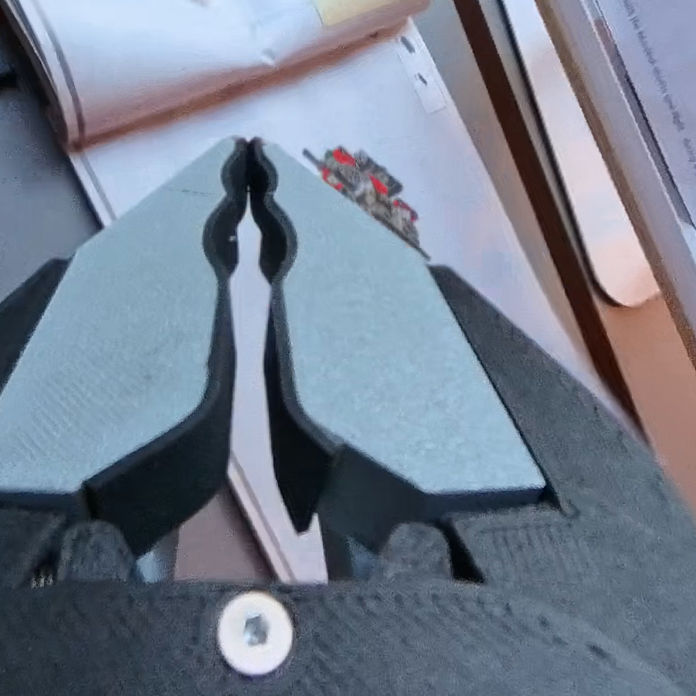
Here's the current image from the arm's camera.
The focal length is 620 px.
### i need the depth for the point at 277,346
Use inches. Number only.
3.3

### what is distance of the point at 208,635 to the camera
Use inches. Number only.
2.2

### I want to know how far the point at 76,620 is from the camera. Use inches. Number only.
2.1

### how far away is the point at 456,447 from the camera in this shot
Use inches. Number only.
3.0

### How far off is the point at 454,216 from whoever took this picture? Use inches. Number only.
12.1

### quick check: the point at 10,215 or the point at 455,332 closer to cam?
point at 455,332

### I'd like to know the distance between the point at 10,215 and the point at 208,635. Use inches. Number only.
7.3

